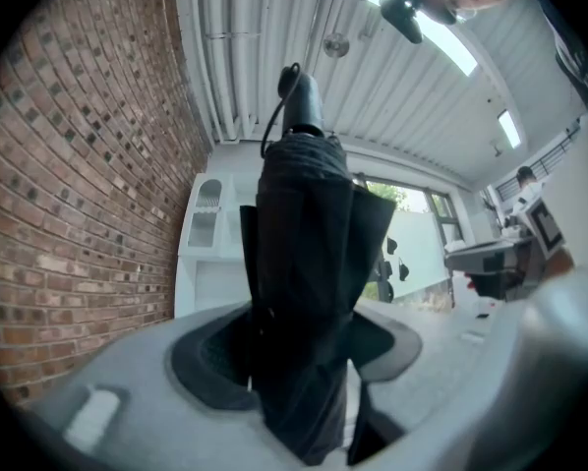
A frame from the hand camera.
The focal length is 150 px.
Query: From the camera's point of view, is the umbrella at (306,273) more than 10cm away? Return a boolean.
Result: false
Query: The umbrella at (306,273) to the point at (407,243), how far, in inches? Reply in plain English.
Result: A straight line from the umbrella at (306,273) to the point at (407,243) would be 95.6in long.
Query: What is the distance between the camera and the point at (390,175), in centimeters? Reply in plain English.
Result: The point at (390,175) sits 201.3cm from the camera.
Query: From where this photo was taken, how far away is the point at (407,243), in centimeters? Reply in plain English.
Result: The camera sees the point at (407,243) at a depth of 185.7cm.
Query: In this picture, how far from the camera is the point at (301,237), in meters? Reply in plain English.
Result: The distance between the lens and the point at (301,237) is 0.069m.
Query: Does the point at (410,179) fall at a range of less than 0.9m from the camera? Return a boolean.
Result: false
